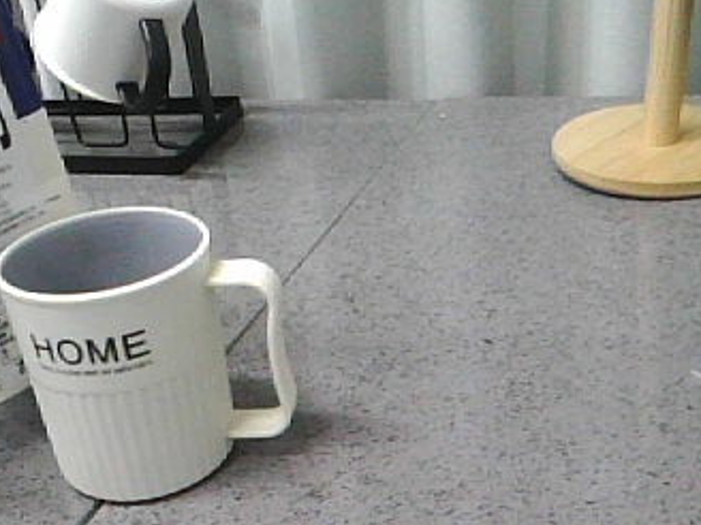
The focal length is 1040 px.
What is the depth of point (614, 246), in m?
0.542
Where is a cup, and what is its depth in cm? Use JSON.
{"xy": [95, 353], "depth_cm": 35.9}
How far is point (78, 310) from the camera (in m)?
0.349
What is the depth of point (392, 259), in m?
0.570
